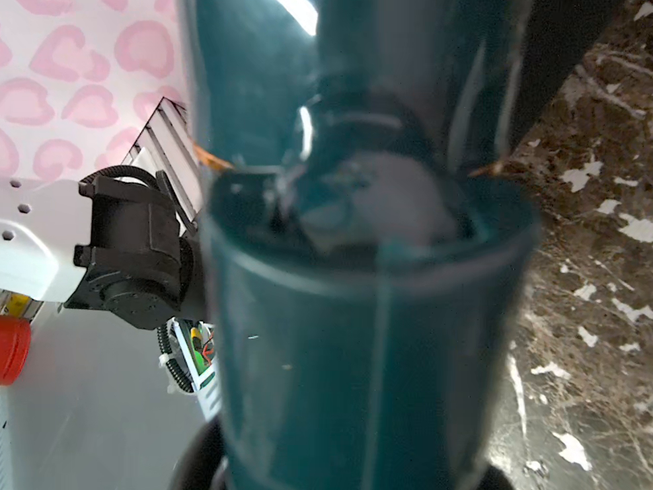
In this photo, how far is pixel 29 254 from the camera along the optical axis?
0.898ft

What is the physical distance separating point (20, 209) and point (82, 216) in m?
0.034

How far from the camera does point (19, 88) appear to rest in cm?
52.5

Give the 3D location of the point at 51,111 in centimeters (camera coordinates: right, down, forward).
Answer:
(-33.9, -15.6, 55.8)

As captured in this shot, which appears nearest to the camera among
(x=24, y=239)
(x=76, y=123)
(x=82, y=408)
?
(x=24, y=239)

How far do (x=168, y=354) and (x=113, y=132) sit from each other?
0.319 m

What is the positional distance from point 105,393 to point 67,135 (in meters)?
0.306

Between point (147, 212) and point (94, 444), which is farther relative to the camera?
point (94, 444)

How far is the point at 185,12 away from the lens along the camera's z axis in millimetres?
60

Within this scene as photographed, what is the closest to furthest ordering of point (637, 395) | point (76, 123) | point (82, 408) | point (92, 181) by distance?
point (637, 395) → point (92, 181) → point (82, 408) → point (76, 123)

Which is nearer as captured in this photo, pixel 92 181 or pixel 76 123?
pixel 92 181

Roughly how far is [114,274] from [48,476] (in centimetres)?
38.6

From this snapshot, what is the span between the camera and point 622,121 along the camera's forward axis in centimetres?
25.4

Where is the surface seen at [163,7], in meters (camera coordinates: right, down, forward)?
(-0.201, -0.276, 0.546)

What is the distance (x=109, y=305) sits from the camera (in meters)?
0.312

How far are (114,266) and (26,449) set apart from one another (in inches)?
17.67

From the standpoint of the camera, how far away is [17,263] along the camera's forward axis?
0.273m

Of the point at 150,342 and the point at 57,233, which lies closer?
the point at 57,233

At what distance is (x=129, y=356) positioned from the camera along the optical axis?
1.660 feet

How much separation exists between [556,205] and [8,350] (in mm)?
714

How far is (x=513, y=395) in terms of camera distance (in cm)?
26.0

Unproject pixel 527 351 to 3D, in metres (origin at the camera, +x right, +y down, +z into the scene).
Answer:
(0.119, 0.058, 0.260)

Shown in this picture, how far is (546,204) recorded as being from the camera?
27.1cm
